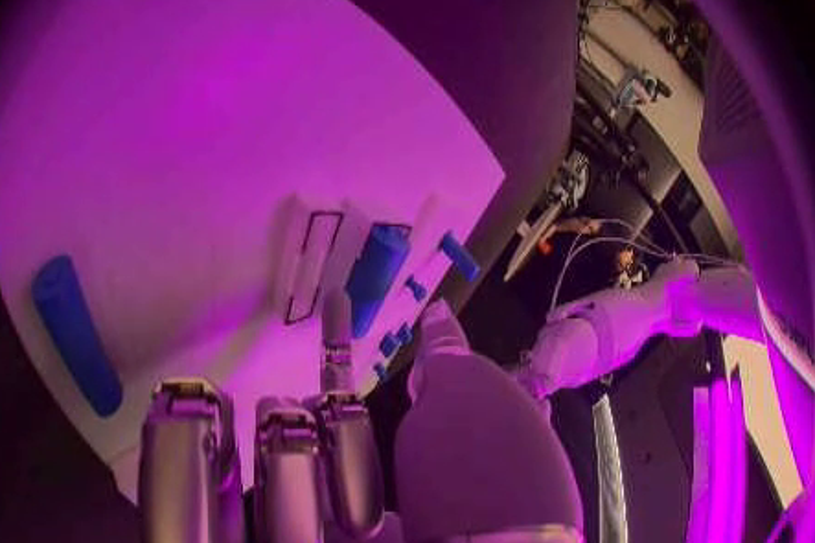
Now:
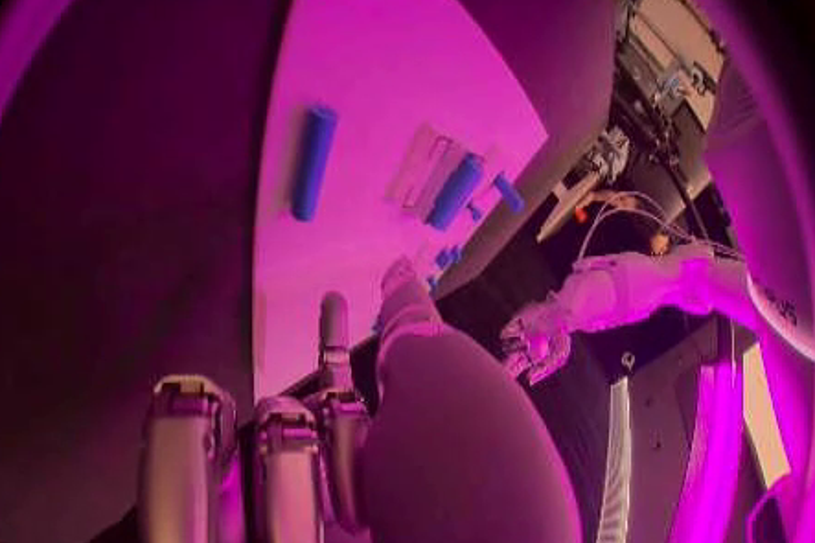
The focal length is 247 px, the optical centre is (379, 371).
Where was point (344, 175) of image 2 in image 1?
[170, 317]
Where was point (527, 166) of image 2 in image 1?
[481, 217]
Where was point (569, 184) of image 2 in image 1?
[532, 221]
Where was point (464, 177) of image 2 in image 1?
[375, 263]
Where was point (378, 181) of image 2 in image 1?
[235, 302]
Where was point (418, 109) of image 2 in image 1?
[267, 178]
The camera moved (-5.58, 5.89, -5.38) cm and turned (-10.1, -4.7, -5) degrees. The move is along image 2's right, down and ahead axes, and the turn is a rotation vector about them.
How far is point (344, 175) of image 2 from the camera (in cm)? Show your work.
Match in image 1: (170, 317)
Lens distortion: too large to triangulate
Estimated depth: about 13.5 cm
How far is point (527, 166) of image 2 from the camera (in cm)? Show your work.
Match in image 1: (481, 217)
Lens distortion: too large to triangulate
Estimated depth: about 30.1 cm
